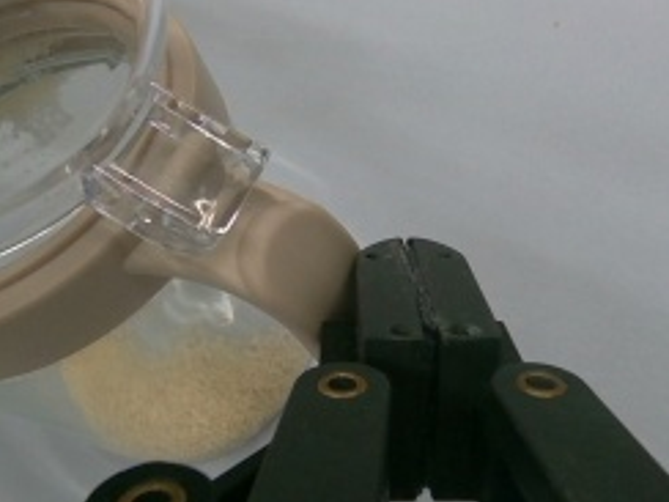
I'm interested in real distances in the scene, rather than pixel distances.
[request] Kindly provide the distance between point x=659, y=171 and point x=434, y=355.
[reply] 13.9 centimetres.
[request] Which of the clip @ x=176, y=179 and point x=536, y=278 is at the greater distance from the camera?
[reply] Point x=536, y=278.
[request] How much further from the camera does point x=355, y=50 appear to be than point x=651, y=325?
[reply] 7.8 centimetres.
[request] What's the distance from my viewpoint to point x=242, y=366?
[reply] 17.1 centimetres.
[request] how far apart point x=355, y=50 and the clip @ x=176, y=179
[reply] 17.4 centimetres.
[request] distance from camera to point x=434, y=355?
[reply] 7.5 centimetres.
[request] Would you say point x=659, y=171 sits under 30 centimetres away from the camera? (yes/no)
[reply] Yes.
